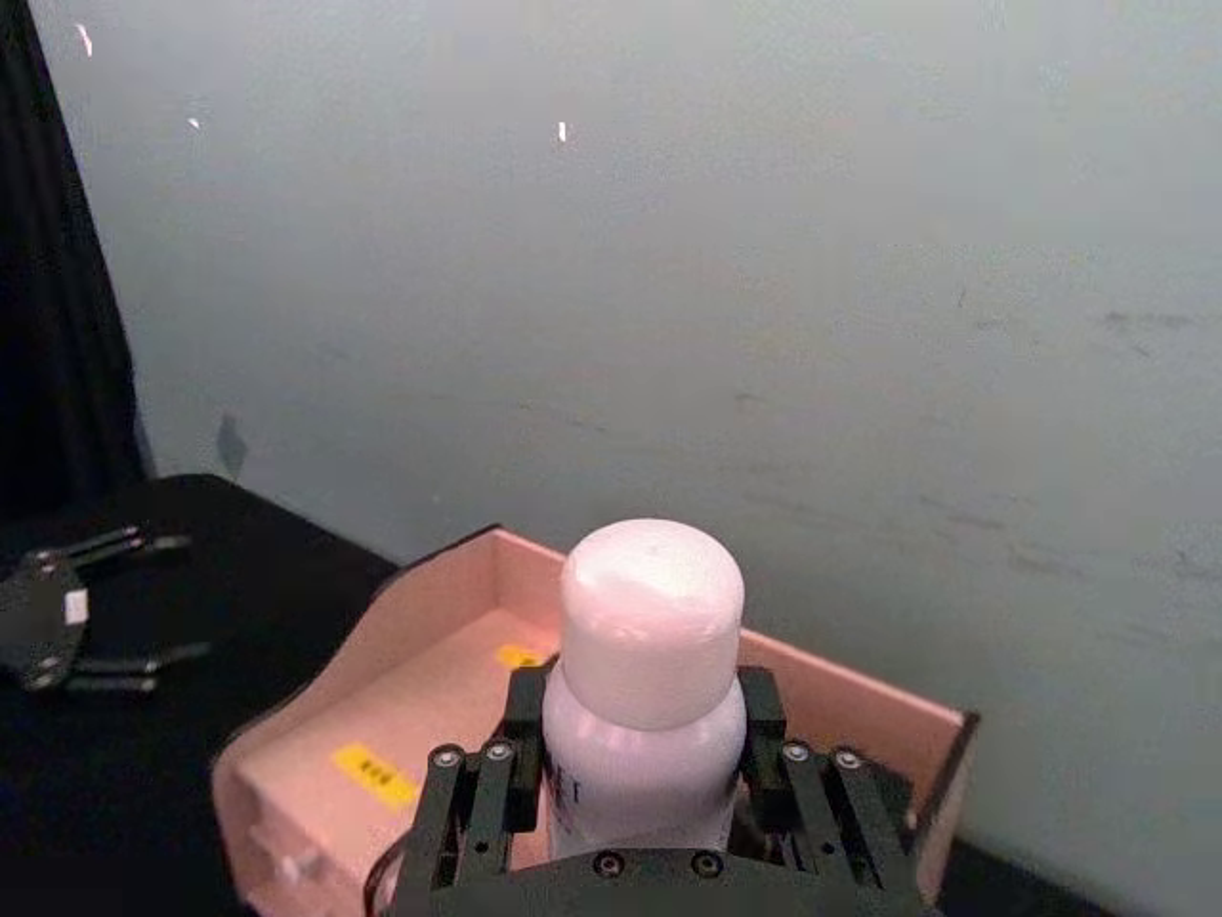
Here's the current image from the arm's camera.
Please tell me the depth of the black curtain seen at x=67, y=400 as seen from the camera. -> 86.9 cm.
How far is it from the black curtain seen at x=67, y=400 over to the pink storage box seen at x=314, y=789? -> 76.3 cm.
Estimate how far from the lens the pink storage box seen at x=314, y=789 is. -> 33.3 cm.
